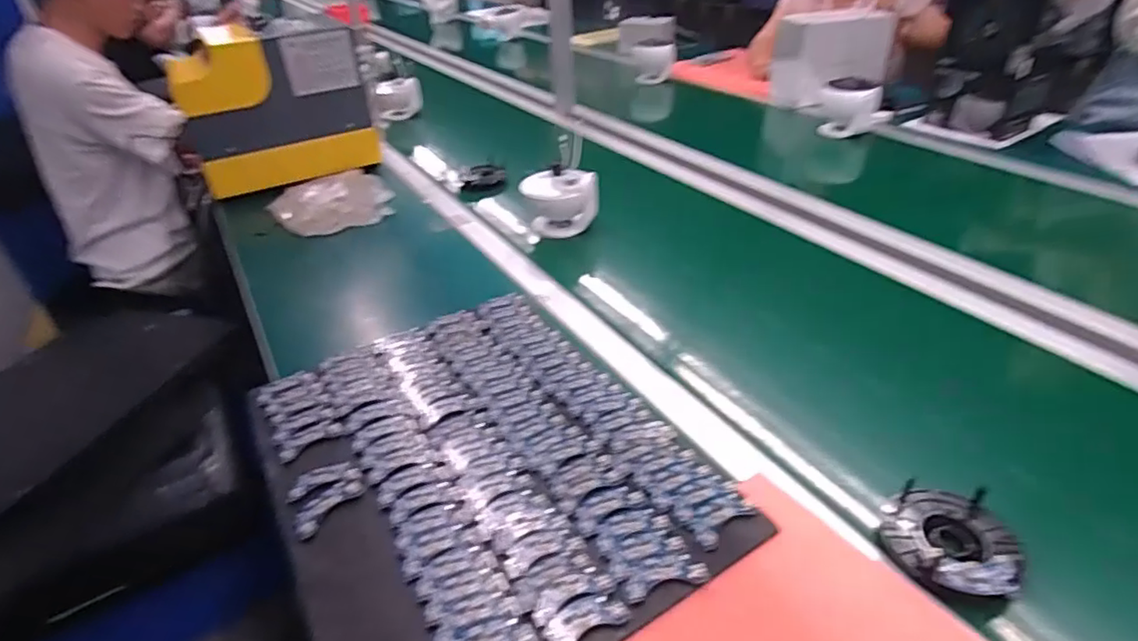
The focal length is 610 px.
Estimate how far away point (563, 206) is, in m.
0.979
